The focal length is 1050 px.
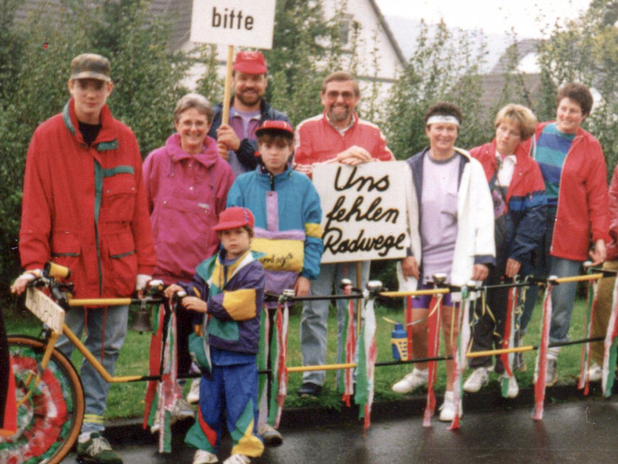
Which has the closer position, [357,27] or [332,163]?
[332,163]

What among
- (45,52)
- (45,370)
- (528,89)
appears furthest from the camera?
(528,89)

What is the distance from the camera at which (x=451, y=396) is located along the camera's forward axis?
7435 mm

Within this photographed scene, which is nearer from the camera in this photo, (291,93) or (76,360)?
(76,360)

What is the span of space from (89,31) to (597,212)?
702 centimetres

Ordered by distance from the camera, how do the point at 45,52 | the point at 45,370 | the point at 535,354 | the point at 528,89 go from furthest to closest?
the point at 528,89 → the point at 45,52 → the point at 535,354 → the point at 45,370

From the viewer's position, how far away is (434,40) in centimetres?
1259

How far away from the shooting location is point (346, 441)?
6.80 meters

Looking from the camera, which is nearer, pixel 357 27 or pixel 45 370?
pixel 45 370

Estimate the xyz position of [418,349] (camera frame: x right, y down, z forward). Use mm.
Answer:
(821, 881, 7847)

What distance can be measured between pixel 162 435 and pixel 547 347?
303cm

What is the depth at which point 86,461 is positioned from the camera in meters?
6.04

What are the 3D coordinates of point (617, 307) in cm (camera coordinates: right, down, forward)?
(237, 58, 808)

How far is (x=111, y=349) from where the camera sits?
20.3ft

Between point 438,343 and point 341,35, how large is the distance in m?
10.4

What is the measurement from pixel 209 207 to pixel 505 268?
2713 millimetres

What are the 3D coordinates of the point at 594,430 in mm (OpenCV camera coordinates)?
(1975, 1370, 7256)

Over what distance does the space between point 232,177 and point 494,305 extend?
2.76 meters

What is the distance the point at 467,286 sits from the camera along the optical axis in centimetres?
698

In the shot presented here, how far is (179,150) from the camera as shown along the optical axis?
665 centimetres

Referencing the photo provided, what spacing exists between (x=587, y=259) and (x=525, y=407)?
2.20 meters

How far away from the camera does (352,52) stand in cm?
1303

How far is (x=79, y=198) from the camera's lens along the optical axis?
19.5ft
